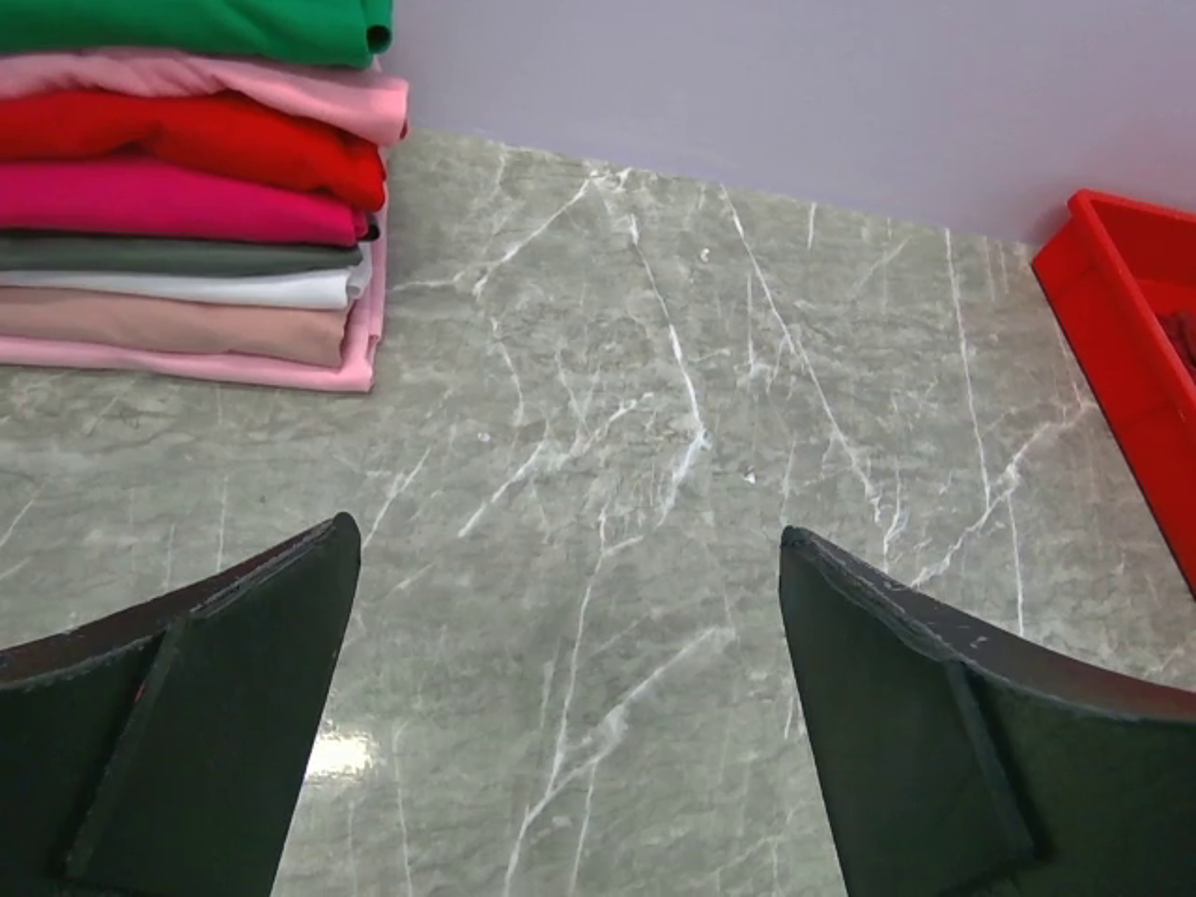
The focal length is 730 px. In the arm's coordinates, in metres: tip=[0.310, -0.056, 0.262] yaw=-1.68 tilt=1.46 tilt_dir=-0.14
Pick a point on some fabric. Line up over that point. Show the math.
Fabric: pixel (122, 195)
Where the gripper would land: (432, 756)
Gap right in the picture: about -0.183 m
Gap up in the picture: about 0.211 m
Picture right, in the arm's axes = (cos(yaw), sin(yaw)) = (cos(-1.68), sin(-1.68)) = (-0.109, -0.994)
Picture up, in the arm's axes = (-sin(yaw), cos(yaw)) = (0.994, -0.109)
Move = gap right * picture right + gap up * picture up = -0.183 * (-0.109, -0.994) + 0.211 * (0.994, -0.109) = (0.230, 0.159) m
New position = tip + move = (0.310, -0.056) + (0.230, 0.159) = (0.540, 0.103) m
Length of the move = sqrt(0.230^2 + 0.159^2) = 0.280 m
Lined up before the move (within 0.02 m)? 0.280 >= 0.02, so no
